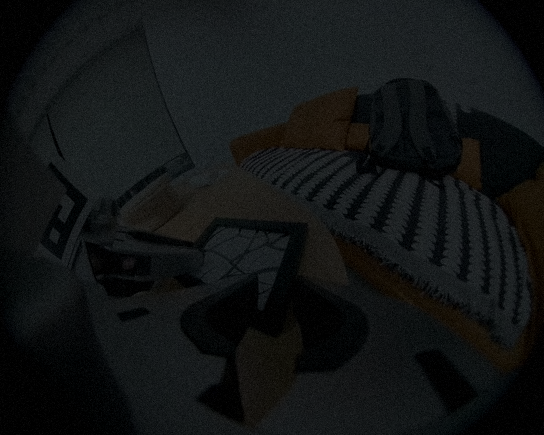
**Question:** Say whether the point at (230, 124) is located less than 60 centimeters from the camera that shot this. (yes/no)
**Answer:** No

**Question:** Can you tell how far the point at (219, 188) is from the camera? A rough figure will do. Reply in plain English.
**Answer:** About 35 centimeters.

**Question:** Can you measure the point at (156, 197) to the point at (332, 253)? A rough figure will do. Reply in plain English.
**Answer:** approx 38 centimeters

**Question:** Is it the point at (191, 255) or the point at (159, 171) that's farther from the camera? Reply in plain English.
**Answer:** Farther: the point at (159, 171)

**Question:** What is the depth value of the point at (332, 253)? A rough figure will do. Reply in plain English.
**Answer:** 12 centimeters from the camera.

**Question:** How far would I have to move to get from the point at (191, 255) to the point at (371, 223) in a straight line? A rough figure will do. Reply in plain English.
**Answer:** 31 centimeters

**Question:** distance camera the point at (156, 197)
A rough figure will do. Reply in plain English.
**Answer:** It's 25 centimeters away.

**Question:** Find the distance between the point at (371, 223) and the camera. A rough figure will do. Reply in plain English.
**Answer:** About 23 centimeters.

